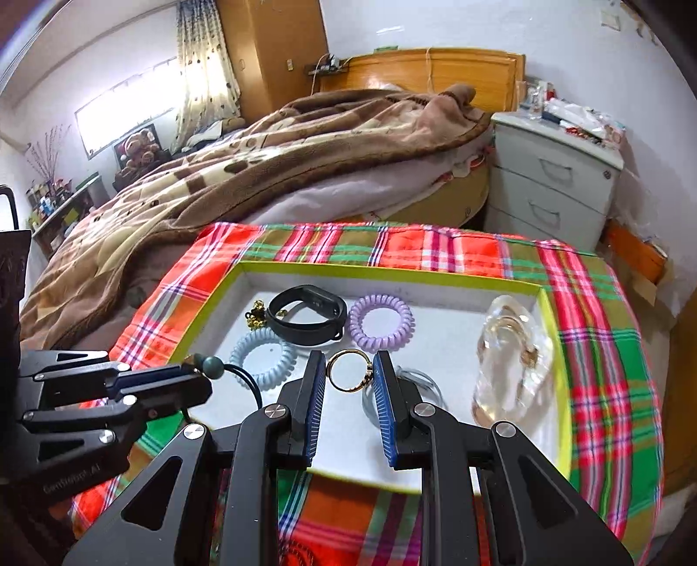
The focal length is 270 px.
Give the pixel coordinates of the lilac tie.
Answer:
(381,322)

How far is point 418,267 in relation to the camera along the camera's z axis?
24.6cm

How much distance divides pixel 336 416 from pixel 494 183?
2.654 ft

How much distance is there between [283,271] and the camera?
0.240m

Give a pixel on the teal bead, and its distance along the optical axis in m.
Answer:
(213,365), 0.130 m

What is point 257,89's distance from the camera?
147.5 centimetres

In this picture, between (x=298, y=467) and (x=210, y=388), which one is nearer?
(x=298, y=467)

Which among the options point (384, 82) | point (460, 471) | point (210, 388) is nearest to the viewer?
point (460, 471)

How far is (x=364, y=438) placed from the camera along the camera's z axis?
150mm

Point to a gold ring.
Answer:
(348, 370)

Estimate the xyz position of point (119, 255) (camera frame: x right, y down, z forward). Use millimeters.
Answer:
(-579, -95, 497)

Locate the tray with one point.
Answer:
(553, 348)

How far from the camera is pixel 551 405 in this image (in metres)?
0.124

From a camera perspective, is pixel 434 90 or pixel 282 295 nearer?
pixel 282 295

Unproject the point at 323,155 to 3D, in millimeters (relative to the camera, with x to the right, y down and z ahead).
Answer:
(-48, -291, 515)

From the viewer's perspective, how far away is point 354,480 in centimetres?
11.2

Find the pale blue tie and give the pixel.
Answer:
[263,361]

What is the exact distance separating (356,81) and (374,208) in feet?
4.489

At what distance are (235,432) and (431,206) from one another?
67.9 cm

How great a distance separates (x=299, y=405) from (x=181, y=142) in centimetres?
248.6

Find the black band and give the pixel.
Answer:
(305, 311)

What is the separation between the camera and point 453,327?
197mm

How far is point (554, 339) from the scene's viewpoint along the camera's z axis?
14.1cm
